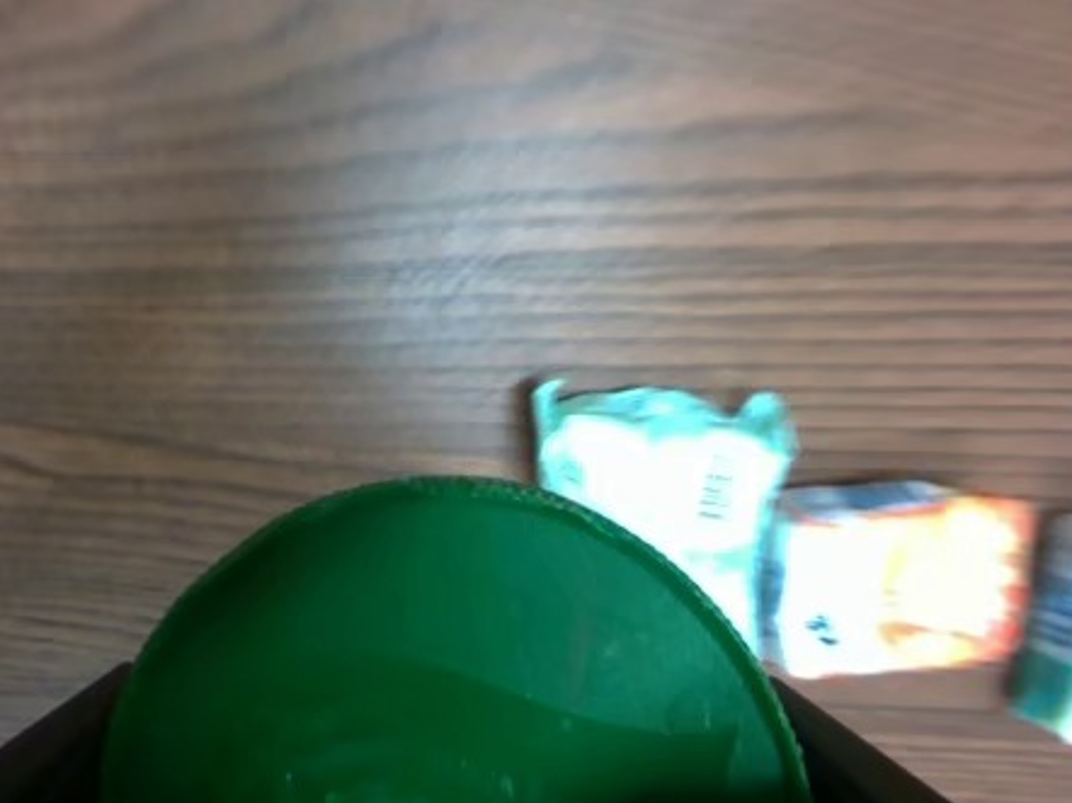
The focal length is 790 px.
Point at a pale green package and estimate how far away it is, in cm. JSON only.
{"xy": [675, 467], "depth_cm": 23.2}
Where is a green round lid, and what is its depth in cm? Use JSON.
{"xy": [449, 687], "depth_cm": 6.7}
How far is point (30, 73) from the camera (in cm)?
19.7
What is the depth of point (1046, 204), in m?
0.248
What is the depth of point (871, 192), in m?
0.238
